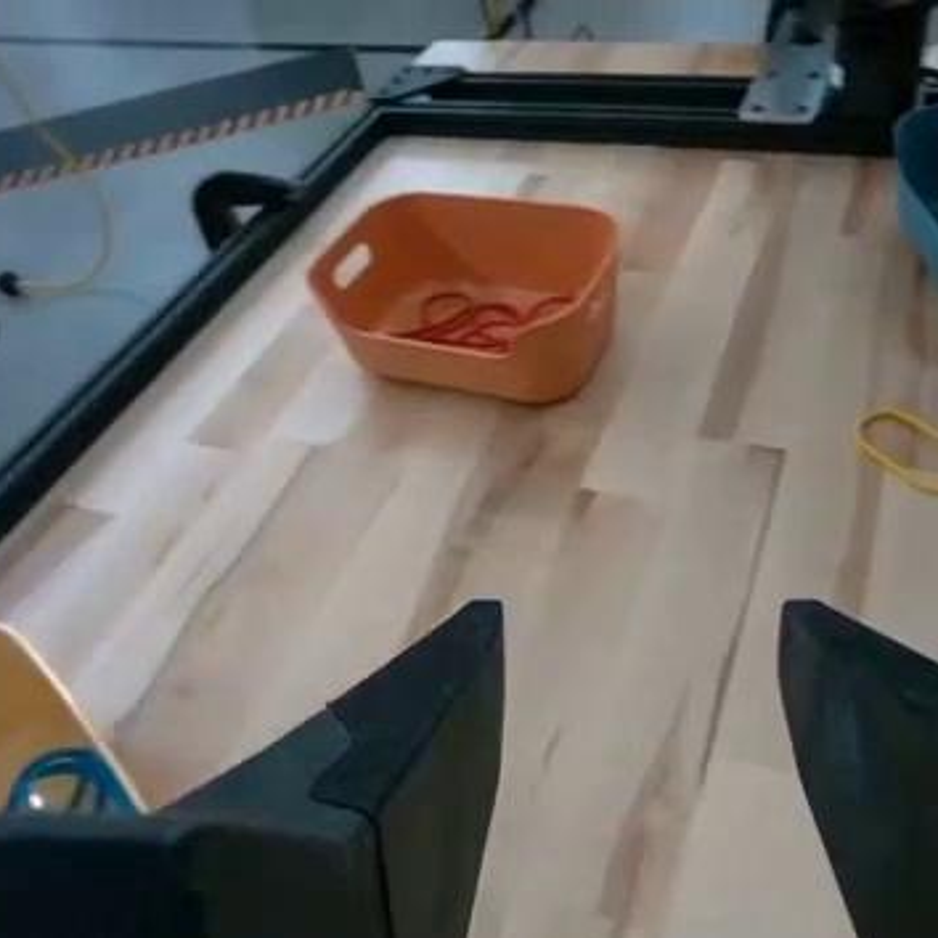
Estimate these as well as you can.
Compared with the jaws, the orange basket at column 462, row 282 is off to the left.
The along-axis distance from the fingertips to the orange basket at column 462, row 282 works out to 16.6in.
